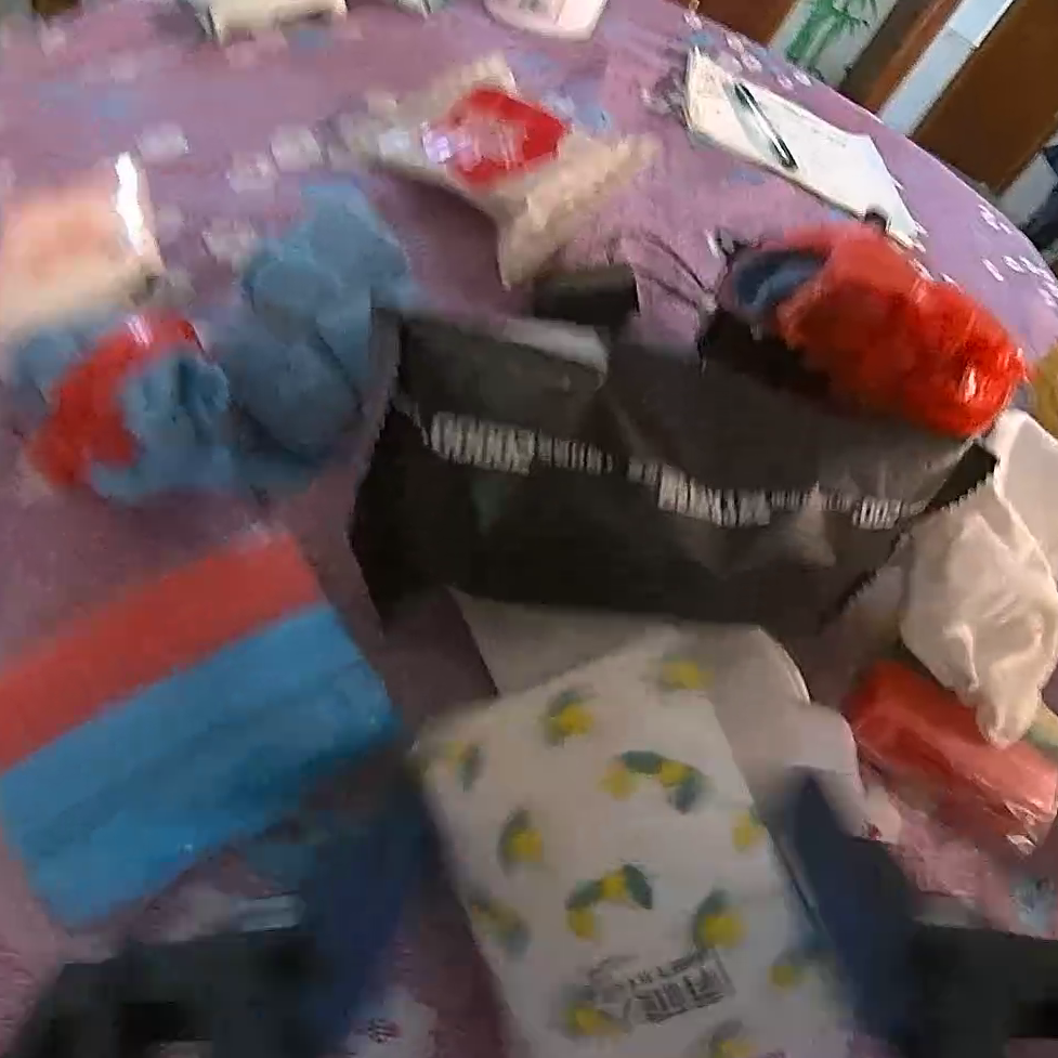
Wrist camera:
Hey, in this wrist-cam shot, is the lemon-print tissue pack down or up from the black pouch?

down

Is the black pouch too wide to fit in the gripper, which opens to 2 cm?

Yes

